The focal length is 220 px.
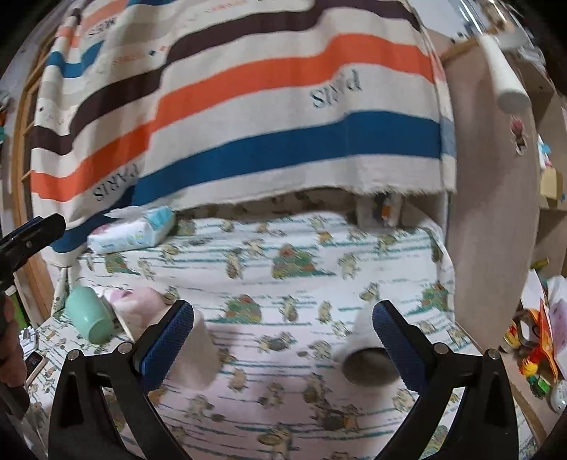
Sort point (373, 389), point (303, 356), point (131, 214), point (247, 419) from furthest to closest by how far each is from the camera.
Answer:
point (131, 214)
point (303, 356)
point (373, 389)
point (247, 419)

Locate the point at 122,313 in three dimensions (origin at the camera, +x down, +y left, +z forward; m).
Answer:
(0.130, 0.279, 0.285)

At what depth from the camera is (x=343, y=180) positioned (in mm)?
343

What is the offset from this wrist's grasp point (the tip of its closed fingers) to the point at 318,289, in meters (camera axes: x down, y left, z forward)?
(0.058, -0.062, 0.258)

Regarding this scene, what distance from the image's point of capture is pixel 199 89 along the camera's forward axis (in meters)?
0.310

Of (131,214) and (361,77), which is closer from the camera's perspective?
(361,77)

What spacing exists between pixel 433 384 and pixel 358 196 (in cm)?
33.9

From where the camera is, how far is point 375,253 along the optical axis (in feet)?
1.191

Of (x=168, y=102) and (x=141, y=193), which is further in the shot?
(x=141, y=193)

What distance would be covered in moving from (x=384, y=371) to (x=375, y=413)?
0.232 feet

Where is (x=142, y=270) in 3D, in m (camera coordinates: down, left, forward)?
(0.067, 0.294, 0.383)

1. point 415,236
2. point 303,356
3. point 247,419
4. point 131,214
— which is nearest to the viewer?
point 247,419

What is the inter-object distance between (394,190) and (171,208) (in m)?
0.448

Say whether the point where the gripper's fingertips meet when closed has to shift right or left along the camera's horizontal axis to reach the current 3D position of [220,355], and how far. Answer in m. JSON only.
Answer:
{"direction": "left", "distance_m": 0.102}

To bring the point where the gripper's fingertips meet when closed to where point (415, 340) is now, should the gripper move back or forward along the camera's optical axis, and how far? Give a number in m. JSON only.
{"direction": "back", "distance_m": 0.062}

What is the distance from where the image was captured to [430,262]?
361 millimetres

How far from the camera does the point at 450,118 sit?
0.235m

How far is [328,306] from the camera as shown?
0.387 metres

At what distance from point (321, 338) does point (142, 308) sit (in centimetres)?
31.8

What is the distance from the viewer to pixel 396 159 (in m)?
0.259

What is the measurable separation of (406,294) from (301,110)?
1.312 ft

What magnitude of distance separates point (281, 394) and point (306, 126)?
0.413m

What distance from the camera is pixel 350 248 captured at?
0.361m

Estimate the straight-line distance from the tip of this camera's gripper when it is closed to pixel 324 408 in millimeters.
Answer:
190

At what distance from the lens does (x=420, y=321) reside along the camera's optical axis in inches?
12.91

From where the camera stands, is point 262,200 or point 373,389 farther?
point 262,200

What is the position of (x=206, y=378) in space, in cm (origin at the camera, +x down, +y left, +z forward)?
(19.7, 10.9, 24.6)
